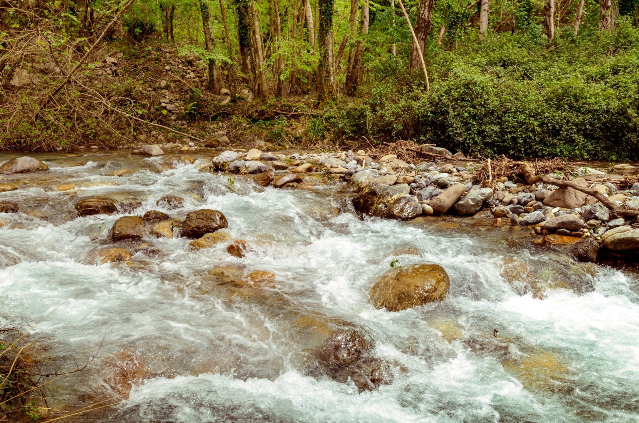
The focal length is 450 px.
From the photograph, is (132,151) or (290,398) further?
(132,151)

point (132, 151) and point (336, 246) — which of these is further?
point (132, 151)

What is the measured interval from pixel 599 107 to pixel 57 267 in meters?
10.7

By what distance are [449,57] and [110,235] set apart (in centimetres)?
1156

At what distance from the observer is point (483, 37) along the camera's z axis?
16.4 meters

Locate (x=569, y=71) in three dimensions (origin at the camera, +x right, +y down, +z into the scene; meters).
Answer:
(6.79, -3.80, 12.50)

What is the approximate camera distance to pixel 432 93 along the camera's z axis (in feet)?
36.8

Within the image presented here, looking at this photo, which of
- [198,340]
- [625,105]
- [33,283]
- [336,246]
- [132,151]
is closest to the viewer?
[198,340]

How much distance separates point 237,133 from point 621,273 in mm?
11297

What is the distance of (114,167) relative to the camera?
10469 millimetres

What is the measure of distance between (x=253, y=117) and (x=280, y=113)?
3.21ft

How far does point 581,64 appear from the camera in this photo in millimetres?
13252

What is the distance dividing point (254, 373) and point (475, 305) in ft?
8.98

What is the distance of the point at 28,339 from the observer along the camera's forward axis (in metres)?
3.97

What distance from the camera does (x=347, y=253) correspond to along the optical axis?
6572 mm

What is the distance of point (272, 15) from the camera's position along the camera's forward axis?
58.6 feet

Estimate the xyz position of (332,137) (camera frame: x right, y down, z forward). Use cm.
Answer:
(37, -211, 1293)

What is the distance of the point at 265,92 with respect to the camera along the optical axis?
49.5 feet

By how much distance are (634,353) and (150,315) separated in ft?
15.5

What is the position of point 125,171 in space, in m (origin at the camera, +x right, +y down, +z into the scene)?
(-4.42, -0.90, 10.08)

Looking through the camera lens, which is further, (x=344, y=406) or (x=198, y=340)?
(x=198, y=340)

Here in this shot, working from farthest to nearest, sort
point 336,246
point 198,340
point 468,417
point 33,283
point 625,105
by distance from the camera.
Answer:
1. point 625,105
2. point 336,246
3. point 33,283
4. point 198,340
5. point 468,417

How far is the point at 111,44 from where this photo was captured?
17.8 meters
